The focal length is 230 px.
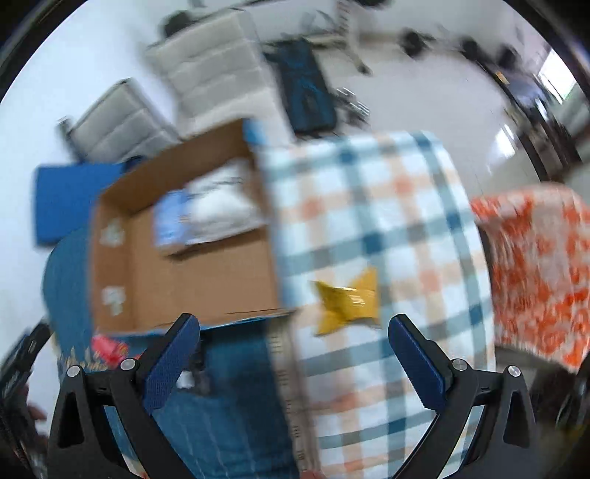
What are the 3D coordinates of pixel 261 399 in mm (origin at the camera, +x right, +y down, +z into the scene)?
(-47, 225, 286)

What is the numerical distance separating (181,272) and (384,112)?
54.53 inches

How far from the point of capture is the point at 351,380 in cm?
26.9

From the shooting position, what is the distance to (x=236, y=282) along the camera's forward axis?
32.3cm

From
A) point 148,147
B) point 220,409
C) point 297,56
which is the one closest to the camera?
point 220,409

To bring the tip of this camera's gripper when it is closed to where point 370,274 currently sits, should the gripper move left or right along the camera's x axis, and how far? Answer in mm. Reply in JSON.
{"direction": "right", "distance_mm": 100}

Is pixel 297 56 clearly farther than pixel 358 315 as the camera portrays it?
Yes

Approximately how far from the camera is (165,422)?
0.30 meters

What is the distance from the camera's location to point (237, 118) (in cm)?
25.5

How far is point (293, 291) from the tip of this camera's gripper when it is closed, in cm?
17.7

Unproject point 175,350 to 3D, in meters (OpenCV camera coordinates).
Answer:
(-0.049, 0.042, 0.079)

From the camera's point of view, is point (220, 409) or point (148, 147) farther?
point (148, 147)

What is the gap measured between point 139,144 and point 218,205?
2.565 ft

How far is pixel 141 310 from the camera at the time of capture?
0.35 meters

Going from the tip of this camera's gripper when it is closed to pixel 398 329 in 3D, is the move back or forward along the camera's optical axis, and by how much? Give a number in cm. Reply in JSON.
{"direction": "back", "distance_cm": 3.6}

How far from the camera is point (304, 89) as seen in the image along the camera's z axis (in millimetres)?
1074

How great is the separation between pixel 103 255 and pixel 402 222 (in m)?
0.49

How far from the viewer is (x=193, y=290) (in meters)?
0.33

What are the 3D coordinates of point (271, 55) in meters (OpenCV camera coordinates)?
(-0.151, -1.339, 1.132)

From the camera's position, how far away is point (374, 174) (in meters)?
0.31

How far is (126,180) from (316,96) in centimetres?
115.3

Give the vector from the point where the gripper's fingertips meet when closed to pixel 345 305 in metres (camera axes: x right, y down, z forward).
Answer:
(0.063, 0.032, 0.142)

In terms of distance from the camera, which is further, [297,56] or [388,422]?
[297,56]

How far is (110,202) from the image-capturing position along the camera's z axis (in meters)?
0.32

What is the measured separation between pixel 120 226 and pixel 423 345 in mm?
483

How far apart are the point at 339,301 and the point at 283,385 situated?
0.489 ft

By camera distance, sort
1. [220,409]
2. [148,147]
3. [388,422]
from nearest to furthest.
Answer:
1. [388,422]
2. [220,409]
3. [148,147]
